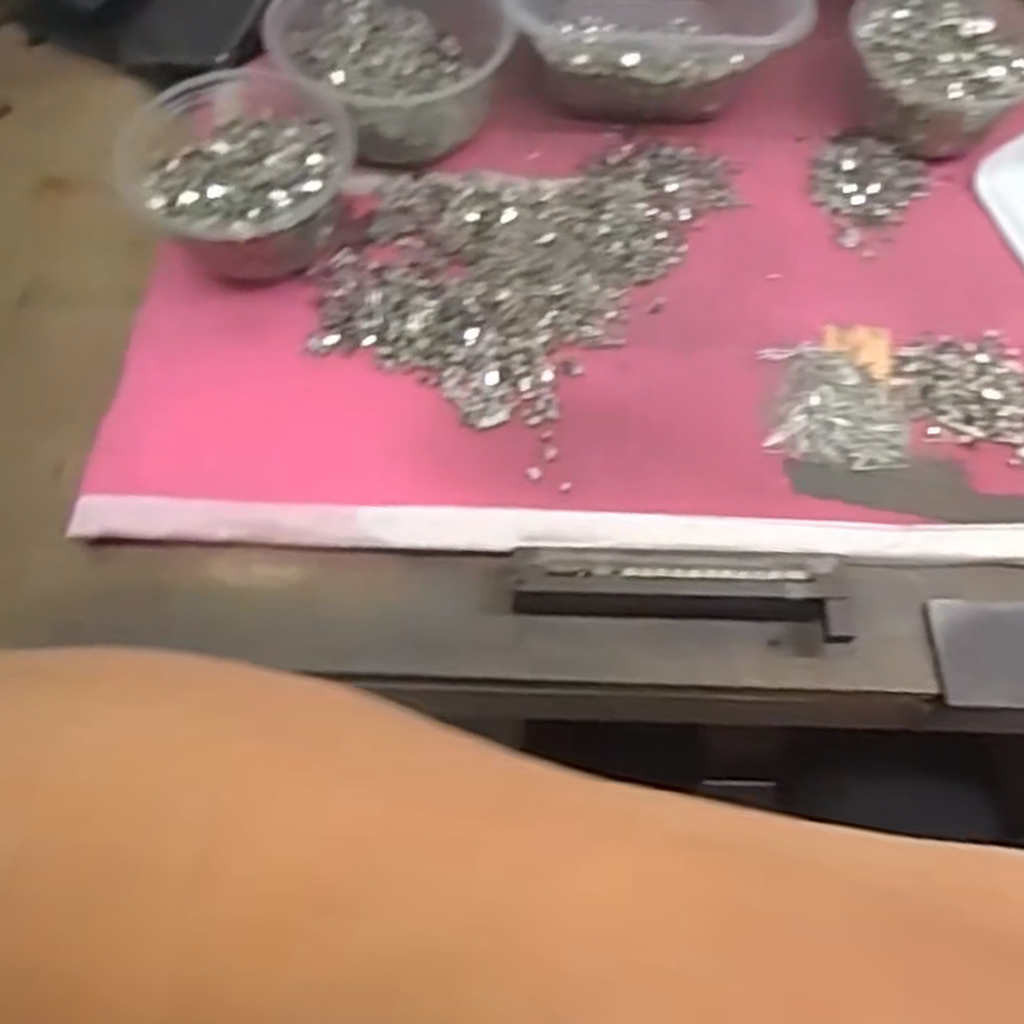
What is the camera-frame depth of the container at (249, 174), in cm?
48.7
